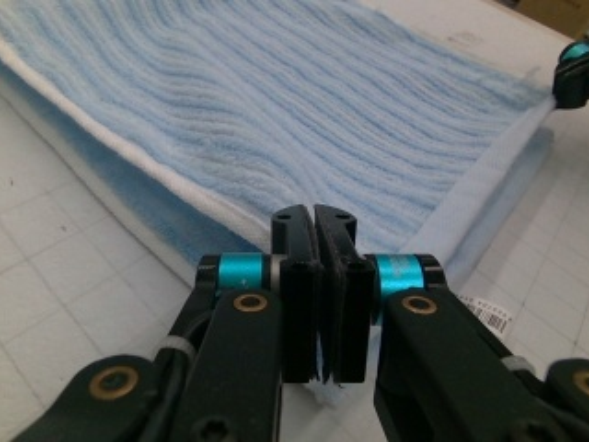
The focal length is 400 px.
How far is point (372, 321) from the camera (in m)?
0.080
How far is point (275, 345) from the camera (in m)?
0.061
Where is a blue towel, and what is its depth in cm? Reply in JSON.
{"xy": [275, 105], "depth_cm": 21.9}
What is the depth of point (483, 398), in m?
0.051
